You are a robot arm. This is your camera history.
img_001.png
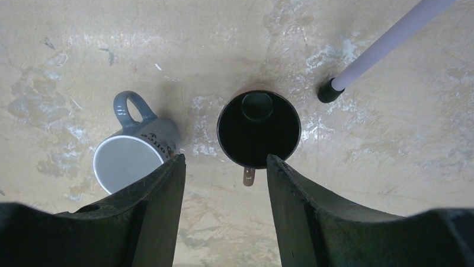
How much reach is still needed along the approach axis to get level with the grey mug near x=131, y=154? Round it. 2in
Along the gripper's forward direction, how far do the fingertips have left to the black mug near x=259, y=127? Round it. 4in
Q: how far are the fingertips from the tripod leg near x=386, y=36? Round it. 6in
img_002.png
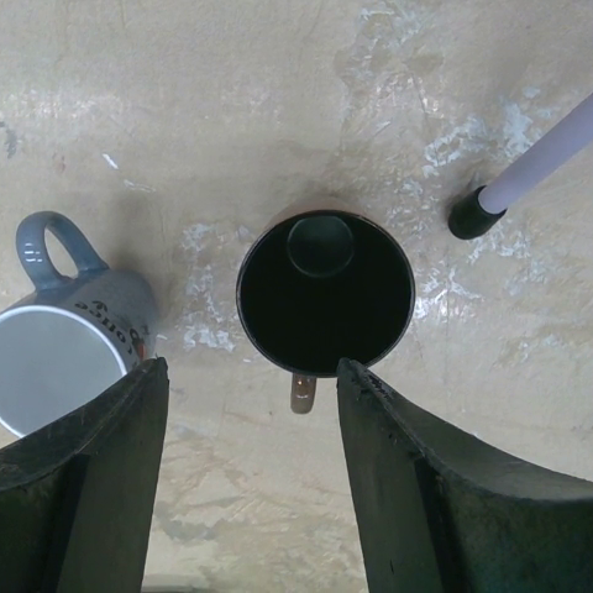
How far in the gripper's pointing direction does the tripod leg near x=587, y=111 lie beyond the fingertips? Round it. 4in
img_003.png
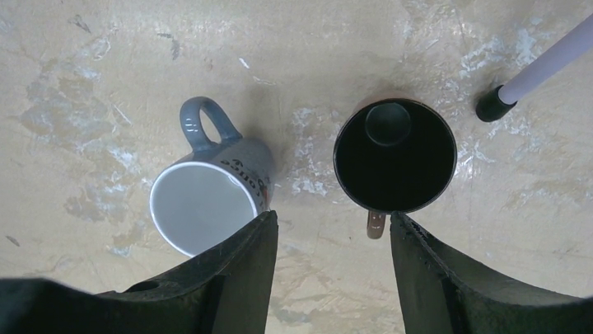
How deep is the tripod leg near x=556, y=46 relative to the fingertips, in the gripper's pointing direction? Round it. 4in
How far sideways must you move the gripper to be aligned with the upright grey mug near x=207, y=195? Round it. 3in to the left
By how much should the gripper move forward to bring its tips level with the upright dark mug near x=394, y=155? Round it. 5in
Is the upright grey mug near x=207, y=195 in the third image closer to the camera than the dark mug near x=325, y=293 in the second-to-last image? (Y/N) Y
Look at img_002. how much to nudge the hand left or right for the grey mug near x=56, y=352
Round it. 3in to the left
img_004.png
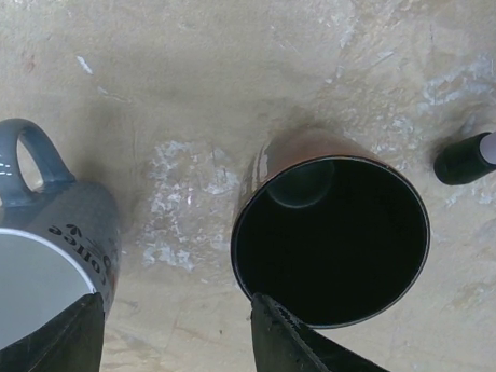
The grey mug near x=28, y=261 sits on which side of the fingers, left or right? Left
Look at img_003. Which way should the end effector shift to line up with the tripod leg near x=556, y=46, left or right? Right
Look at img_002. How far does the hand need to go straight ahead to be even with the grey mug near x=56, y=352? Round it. 2in
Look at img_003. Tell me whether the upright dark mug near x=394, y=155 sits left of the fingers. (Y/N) N
